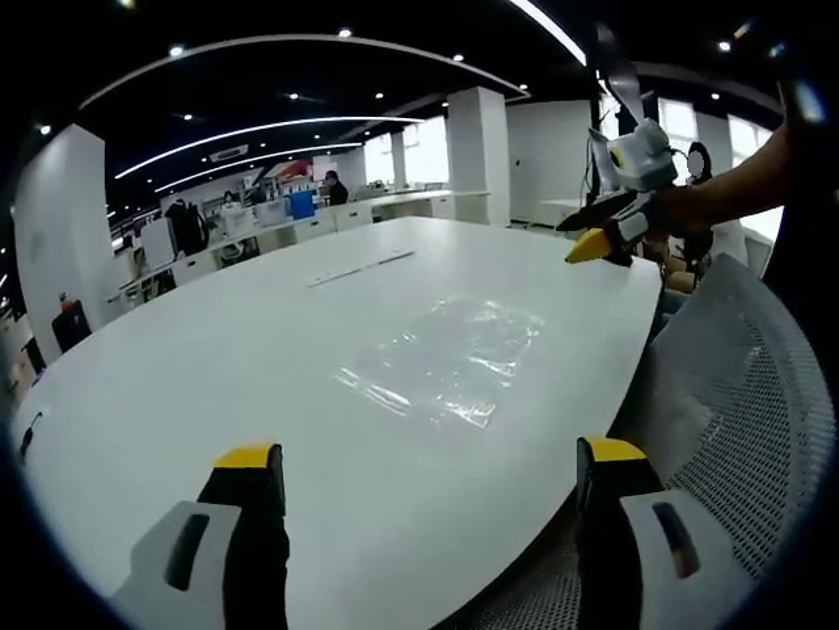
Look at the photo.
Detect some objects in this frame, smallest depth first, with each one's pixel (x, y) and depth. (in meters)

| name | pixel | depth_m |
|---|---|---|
| clear plastic bag | [456, 358] | 0.320 |
| white strip | [397, 253] | 0.742 |
| blue box | [302, 206] | 2.544 |
| white desk | [429, 204] | 3.401 |

